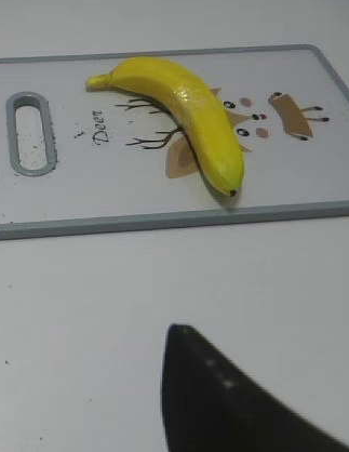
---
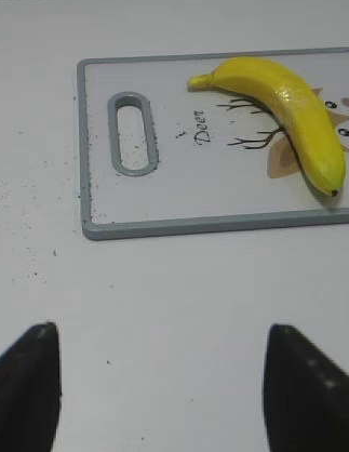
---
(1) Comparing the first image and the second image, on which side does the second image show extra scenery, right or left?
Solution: Left
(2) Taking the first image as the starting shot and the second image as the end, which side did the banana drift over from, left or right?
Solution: Left
